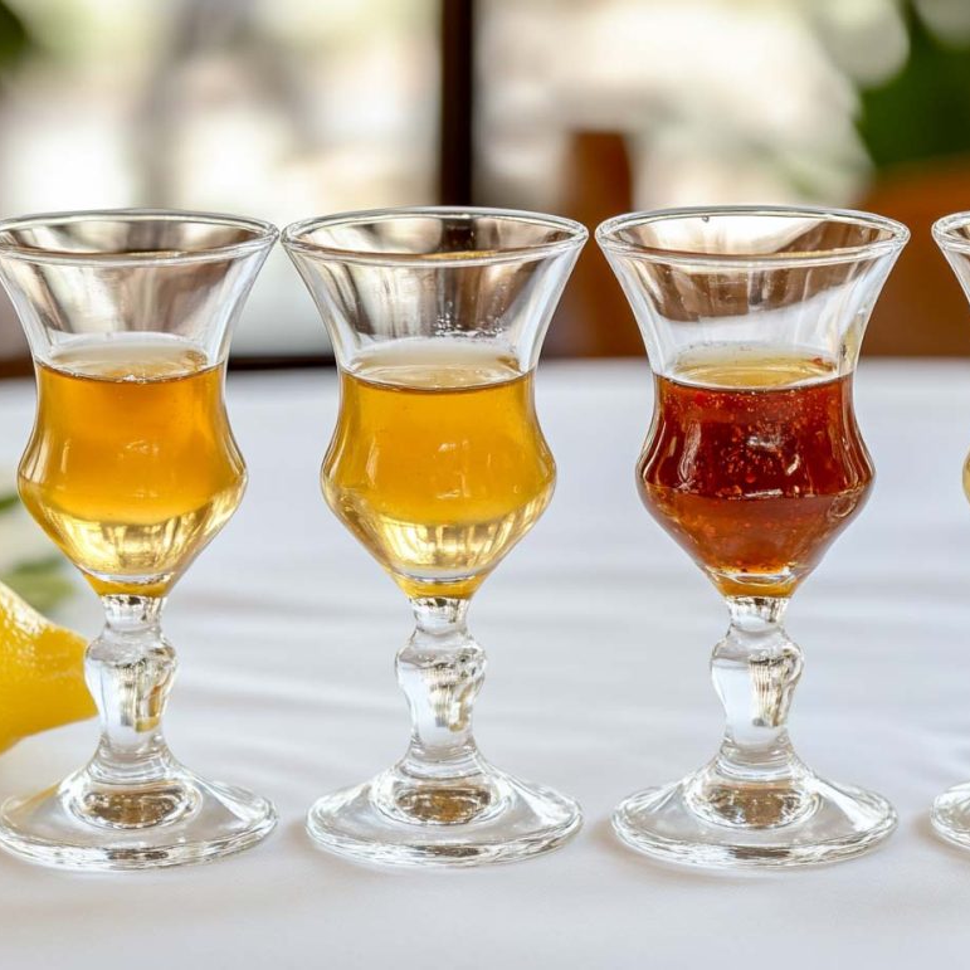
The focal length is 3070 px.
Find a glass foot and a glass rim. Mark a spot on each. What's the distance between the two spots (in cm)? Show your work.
Glass foot: at (132, 823), depth ≈ 61.5 cm
Glass rim: at (754, 259), depth ≈ 58.5 cm
Gap across the image ≈ 16.5 cm
Depth gap = 61.5 - 58.5 = 3.0 cm
Straight-line distance = √(gap across the image² + depth gap²) = √(16.5² + 3.0²) = 16.8 cm
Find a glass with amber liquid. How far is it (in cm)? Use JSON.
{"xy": [128, 503], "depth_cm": 60.8}
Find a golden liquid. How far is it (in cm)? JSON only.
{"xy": [131, 462], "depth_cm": 60.6}
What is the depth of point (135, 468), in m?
0.61
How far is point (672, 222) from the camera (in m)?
0.63
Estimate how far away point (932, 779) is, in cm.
64.0
